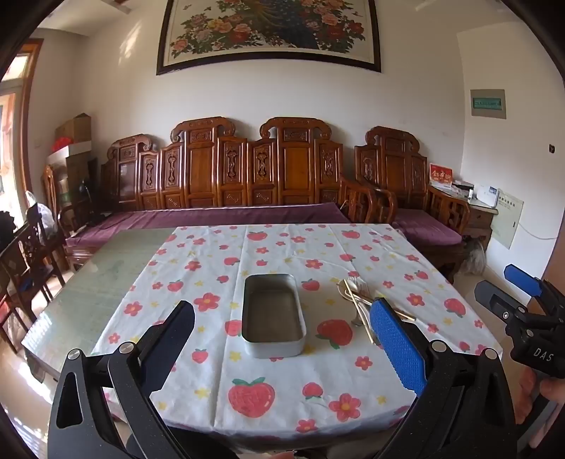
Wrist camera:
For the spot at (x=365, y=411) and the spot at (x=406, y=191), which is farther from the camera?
The spot at (x=406, y=191)
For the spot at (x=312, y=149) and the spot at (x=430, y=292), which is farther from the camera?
The spot at (x=312, y=149)
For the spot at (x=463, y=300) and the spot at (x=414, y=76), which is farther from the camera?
The spot at (x=414, y=76)
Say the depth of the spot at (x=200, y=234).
85.1 centimeters
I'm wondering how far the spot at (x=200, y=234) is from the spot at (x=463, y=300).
99.0 centimeters
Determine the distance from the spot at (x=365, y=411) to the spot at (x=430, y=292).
41.8 centimeters
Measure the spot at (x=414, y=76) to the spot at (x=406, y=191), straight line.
108.7 centimeters
